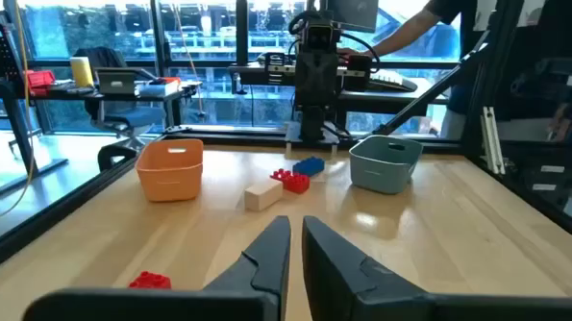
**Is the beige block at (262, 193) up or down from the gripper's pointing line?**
Down.

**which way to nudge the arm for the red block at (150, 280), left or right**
Left.

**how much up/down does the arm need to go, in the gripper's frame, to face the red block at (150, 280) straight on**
14.8 cm down.

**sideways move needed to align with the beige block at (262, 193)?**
1.8 cm to the left.

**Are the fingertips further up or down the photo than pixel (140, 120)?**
Down.

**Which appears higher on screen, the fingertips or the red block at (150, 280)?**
The fingertips.

